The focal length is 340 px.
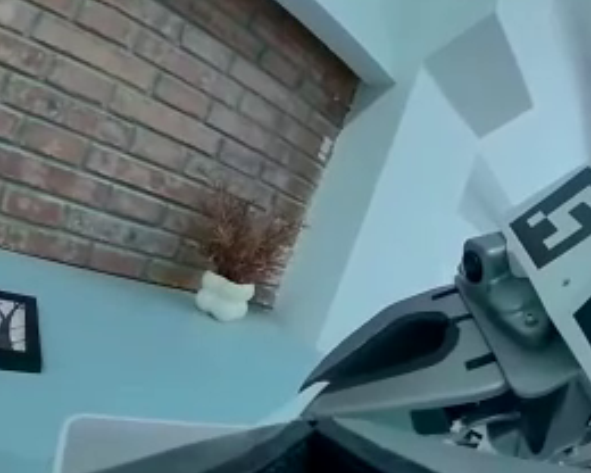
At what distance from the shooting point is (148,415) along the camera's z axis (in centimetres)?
28.8

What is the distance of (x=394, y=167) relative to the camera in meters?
0.810

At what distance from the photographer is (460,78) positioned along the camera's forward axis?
2.730 ft

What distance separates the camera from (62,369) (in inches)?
11.47

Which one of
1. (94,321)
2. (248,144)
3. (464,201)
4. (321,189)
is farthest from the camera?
(464,201)

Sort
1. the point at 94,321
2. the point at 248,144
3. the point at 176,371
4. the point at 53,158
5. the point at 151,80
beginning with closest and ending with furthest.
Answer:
the point at 176,371, the point at 94,321, the point at 53,158, the point at 151,80, the point at 248,144

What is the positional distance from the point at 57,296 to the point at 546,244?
560 mm

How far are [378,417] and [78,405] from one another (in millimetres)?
262

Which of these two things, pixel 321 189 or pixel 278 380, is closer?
pixel 278 380

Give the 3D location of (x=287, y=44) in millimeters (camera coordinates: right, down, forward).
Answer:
(-20, -459, 764)

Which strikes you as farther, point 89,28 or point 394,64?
point 394,64

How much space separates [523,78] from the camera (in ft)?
2.695

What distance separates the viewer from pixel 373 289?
0.863 m

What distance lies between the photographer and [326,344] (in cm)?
80.0

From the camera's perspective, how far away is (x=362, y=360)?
0.184 m

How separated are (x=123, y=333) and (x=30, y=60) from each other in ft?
1.594

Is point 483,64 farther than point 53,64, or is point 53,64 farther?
point 483,64

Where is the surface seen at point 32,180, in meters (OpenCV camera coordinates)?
(-0.460, -0.102, 0.520)

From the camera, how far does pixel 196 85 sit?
0.665 meters

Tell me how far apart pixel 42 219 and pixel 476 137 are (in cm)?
117.6

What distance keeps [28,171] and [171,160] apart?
0.885ft

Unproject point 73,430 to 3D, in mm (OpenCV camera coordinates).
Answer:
(-138, 118, 173)

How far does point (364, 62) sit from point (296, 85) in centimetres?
17.8
